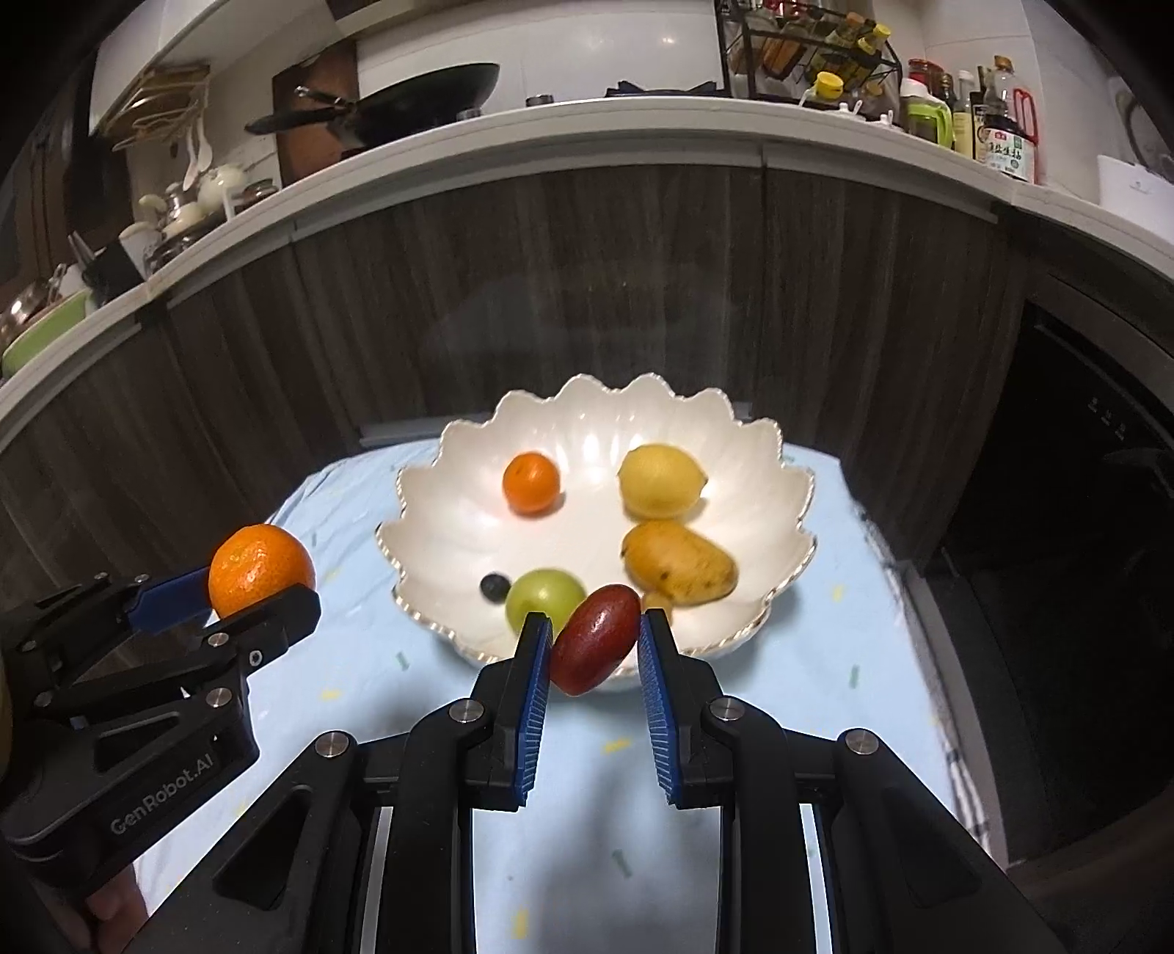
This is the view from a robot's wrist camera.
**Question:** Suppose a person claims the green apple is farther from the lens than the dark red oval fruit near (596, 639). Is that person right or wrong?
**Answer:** Right

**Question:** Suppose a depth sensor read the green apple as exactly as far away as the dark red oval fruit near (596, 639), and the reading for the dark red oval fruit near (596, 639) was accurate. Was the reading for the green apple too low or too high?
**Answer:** Too low

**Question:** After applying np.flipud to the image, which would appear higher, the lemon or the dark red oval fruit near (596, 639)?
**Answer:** The dark red oval fruit

